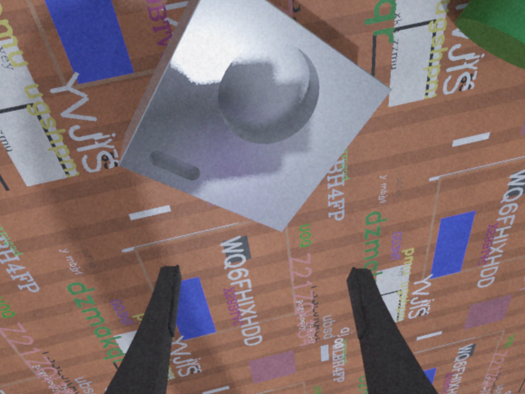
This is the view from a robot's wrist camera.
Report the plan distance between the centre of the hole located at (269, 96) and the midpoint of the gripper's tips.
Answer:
0.044 m
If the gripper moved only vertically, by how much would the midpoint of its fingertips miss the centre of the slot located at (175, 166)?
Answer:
0.031 m
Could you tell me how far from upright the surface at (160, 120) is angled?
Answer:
90°
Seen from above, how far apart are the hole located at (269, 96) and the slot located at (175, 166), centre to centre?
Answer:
0.057 m
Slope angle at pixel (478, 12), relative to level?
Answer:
87°
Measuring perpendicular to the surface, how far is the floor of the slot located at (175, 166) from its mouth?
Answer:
0.006 m
